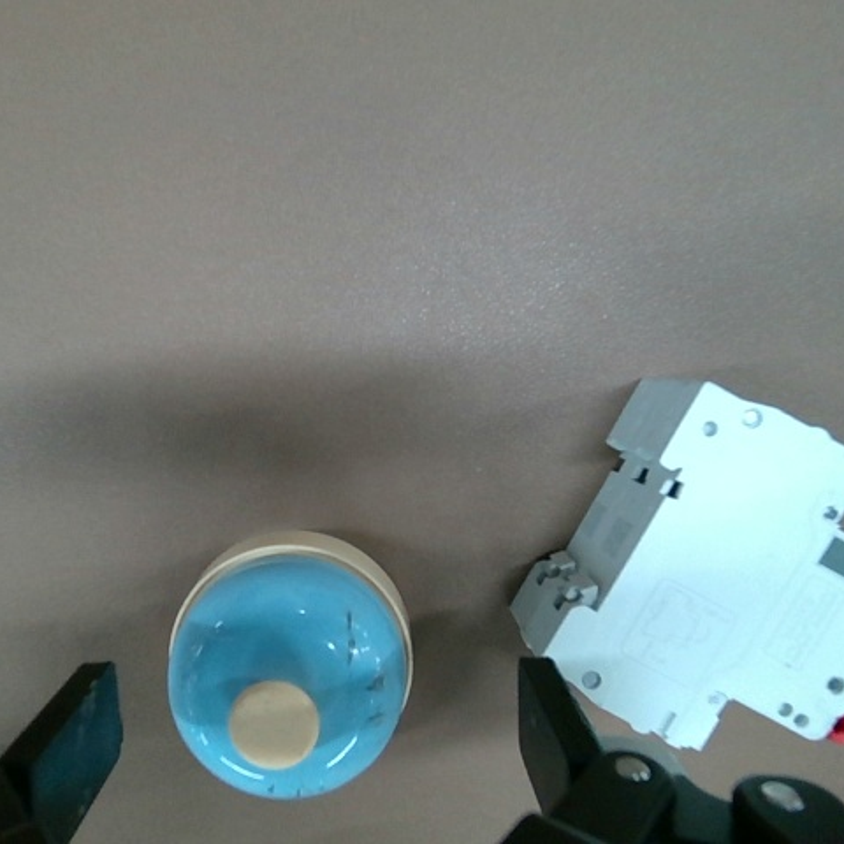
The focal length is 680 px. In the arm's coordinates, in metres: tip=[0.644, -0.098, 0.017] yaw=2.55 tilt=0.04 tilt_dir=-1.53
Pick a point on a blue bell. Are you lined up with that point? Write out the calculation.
Blue bell: pixel (292, 690)
Where the gripper would land: (317, 672)
Offset right in the picture ≈ -0.004 m
Offset up in the picture ≈ 0.003 m
Picture right, in the arm's axes = (cos(yaw), sin(yaw)) = (cos(2.55), sin(2.55)) = (-0.830, 0.558)
Picture up, in the arm's axes = (-sin(yaw), cos(yaw)) = (-0.558, -0.830)
Move = offset right * picture right + offset up * picture up = -0.004 * (-0.830, 0.558) + 0.003 * (-0.558, -0.830) = (0.002, -0.005) m
Target = tip + move = (0.644, -0.098) + (0.002, -0.005) = (0.646, -0.103) m
Distance to move = sqrt(0.002^2 + (-0.005)^2) = 0.005 m
Lined up (within 0.02 m)? 0.005 < 0.02, so yes
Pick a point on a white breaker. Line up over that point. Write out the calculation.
White breaker: pixel (720, 563)
Where the gripper would land: (317, 672)
Offset right in the picture ≈ 0.089 m
Offset up in the picture ≈ 0.029 m
Picture right, in the arm's axes = (cos(yaw), sin(yaw)) = (cos(2.55), sin(2.55)) = (-0.830, 0.558)
Picture up, in the arm's axes = (-sin(yaw), cos(yaw)) = (-0.558, -0.830)
Move = offset right * picture right + offset up * picture up = 0.089 * (-0.830, 0.558) + 0.029 * (-0.558, -0.830) = (-0.090, 0.026) m
Target = tip + move = (0.644, -0.098) + (-0.090, 0.026) = (0.554, -0.072) m
Distance to move = sqrt((-0.090)^2 + 0.026^2) = 0.094 m
Lined up before moving (within 0.02 m)? 0.094 >= 0.02, so no
